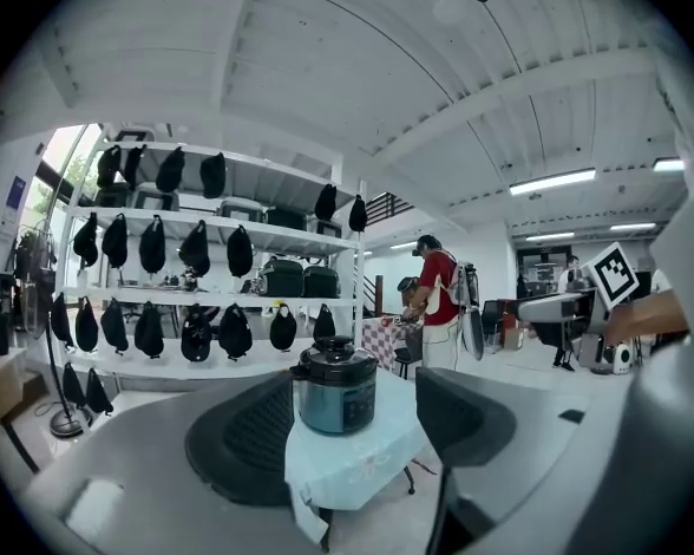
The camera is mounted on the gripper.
(1) Quick one: depth of the cooker (centimeters)? A rough figure will do. Say it as you would aloud.
Solution: forty-two centimetres
(2) What's the 3D distance the spot at (227, 274) to the spot at (379, 425) (centimeters)? A rough figure will do. Say it as you would aloud.
Solution: five hundred seventeen centimetres
(3) The spot at (384, 249) — depth (centimeters)? A rough figure will do. Say it as you would aloud.
Solution: five hundred sixty-eight centimetres
